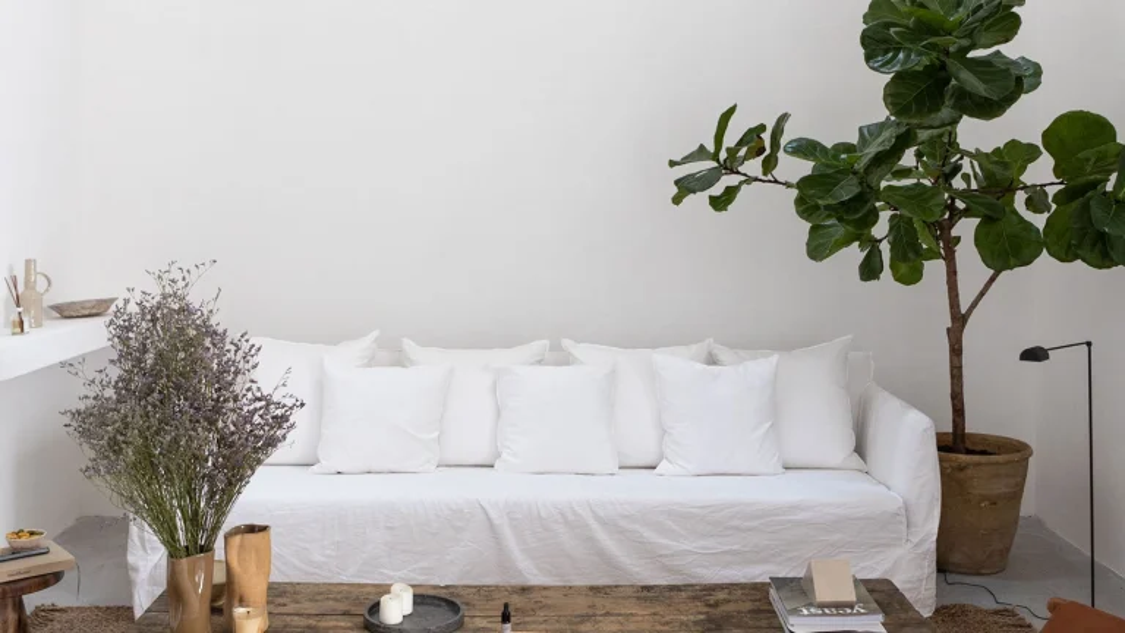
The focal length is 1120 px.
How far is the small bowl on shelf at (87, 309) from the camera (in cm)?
479.7
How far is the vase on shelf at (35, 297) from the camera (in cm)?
455.1
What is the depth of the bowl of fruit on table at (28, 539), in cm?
349.0
